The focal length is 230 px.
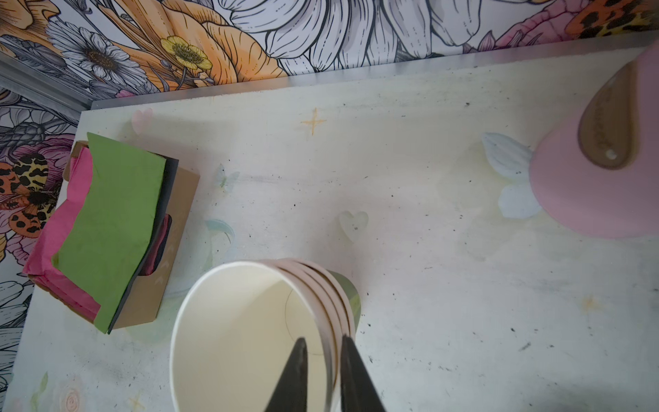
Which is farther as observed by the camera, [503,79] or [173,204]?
[173,204]

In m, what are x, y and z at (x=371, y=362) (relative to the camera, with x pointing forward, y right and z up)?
(0.234, 0.050, -0.137)

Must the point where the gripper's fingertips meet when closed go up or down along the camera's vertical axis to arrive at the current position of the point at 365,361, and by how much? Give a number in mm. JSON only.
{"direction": "down", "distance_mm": 87}

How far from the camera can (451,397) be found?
20.9cm

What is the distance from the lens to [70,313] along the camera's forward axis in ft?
1.28

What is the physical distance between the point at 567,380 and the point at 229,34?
0.48 metres

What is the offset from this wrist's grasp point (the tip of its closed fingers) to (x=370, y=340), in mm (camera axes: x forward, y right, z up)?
(144, 50, -67)

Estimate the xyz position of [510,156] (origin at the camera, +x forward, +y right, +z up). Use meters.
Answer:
(0.226, 0.184, 0.057)

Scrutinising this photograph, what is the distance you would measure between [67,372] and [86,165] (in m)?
0.31

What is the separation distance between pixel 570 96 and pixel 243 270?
32.0cm

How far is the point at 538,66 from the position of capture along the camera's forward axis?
9.07 inches

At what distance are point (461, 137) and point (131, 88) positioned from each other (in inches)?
22.58

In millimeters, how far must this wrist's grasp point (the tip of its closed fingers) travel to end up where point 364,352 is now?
170

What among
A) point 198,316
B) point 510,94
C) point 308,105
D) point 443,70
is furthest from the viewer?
point 308,105

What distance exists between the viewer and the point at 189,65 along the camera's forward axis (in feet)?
1.18

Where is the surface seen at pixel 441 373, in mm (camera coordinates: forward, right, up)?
(215, 110, -135)

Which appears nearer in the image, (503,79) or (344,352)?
(344,352)

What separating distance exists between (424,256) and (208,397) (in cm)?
20.6

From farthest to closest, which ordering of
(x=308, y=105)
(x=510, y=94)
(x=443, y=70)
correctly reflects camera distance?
(x=308, y=105) > (x=443, y=70) > (x=510, y=94)

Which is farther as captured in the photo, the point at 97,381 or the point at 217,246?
the point at 97,381

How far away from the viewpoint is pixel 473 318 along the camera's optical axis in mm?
214

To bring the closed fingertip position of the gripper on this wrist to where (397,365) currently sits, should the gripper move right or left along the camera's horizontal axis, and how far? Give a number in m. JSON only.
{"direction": "right", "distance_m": 0.074}

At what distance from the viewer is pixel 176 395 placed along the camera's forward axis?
0.10m

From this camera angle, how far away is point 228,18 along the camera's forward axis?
27.3 cm

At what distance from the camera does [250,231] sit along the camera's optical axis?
11.95 inches

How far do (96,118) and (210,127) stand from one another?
0.30 m

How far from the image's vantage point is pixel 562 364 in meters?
0.19
